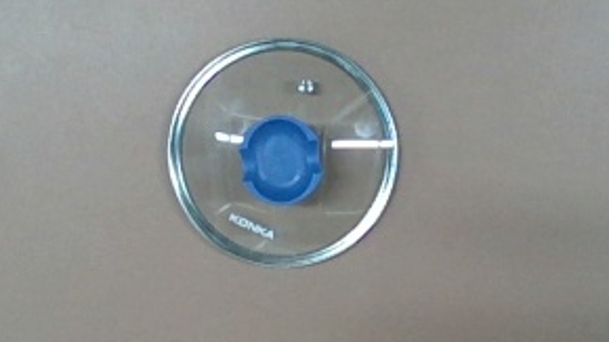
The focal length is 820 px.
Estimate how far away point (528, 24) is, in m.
0.605
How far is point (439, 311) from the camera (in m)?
0.645
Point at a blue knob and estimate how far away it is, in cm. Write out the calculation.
Location: (284, 154)
Opposite edges: (276, 115), (286, 205)
Apparent span = sqrt((286 - 276)^2 + (205 - 115)^2) = 91 px
Actual span: about 6.3 cm
Depth = focal length * actual span / apparent span = 820 * 6.3 / 91 = 56.8 cm
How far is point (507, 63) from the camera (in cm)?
61.1
